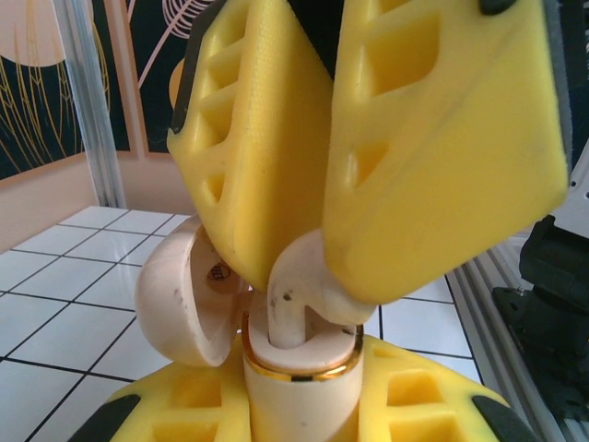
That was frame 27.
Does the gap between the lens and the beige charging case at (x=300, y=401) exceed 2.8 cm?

yes

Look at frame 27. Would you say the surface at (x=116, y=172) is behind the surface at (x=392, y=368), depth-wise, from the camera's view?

yes

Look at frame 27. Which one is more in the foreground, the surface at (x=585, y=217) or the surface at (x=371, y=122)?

the surface at (x=371, y=122)

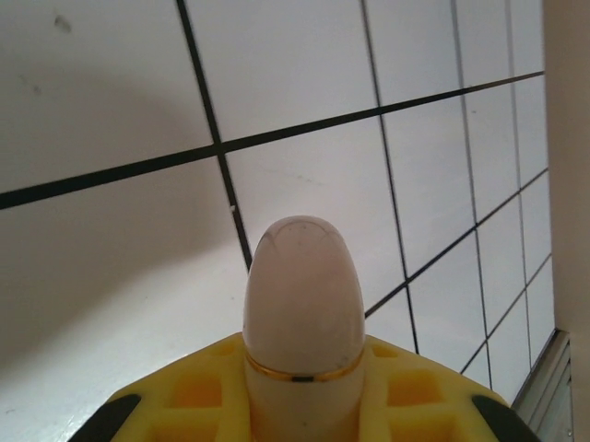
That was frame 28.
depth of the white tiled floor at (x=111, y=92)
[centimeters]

approx. 10.6 cm

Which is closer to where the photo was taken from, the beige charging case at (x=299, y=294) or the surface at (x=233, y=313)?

the beige charging case at (x=299, y=294)

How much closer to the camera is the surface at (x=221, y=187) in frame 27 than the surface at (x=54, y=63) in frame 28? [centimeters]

3.2 cm

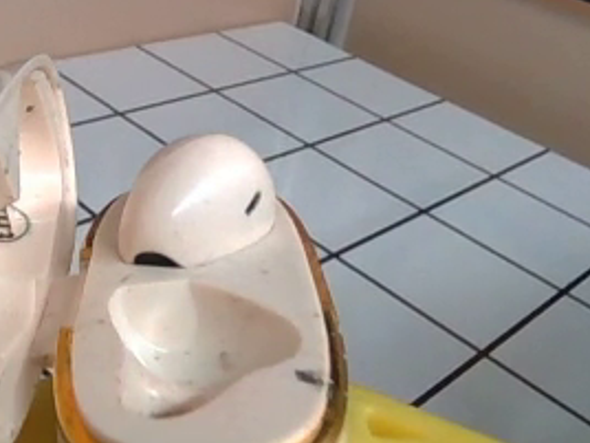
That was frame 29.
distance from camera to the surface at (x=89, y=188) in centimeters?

approx. 52.6 cm

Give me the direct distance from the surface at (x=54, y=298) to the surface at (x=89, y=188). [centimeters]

approx. 45.8 cm

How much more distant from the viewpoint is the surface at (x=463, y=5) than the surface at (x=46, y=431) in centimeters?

approx. 75.0 cm

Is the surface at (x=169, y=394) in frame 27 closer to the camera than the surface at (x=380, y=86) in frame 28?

yes

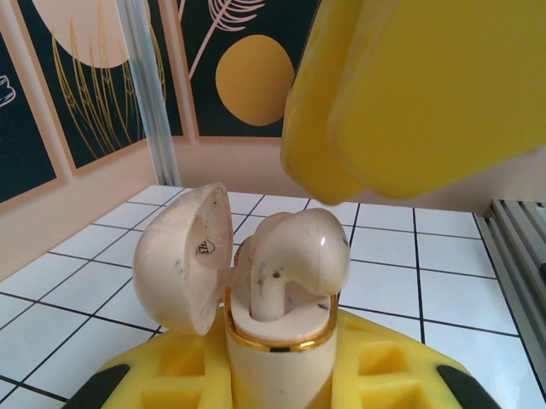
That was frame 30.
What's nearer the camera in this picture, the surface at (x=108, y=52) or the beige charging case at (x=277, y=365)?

the beige charging case at (x=277, y=365)

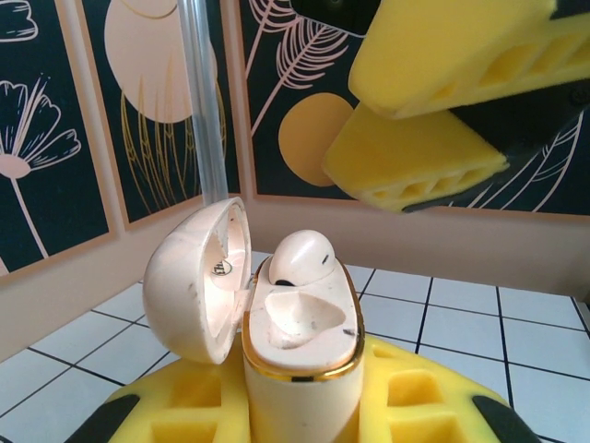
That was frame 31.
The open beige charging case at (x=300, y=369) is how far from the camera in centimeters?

approx. 5.5 cm

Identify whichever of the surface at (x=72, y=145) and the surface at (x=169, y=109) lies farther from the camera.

the surface at (x=169, y=109)

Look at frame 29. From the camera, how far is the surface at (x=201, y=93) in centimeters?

approx. 68.6 cm

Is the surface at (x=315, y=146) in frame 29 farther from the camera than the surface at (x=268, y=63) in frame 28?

yes

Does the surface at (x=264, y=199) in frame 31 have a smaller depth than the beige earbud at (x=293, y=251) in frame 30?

no

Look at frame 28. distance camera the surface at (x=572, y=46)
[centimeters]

approx. 39.5 cm

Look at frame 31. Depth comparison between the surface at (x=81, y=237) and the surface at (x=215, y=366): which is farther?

the surface at (x=81, y=237)

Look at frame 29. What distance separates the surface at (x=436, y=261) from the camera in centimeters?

approx. 55.2 cm

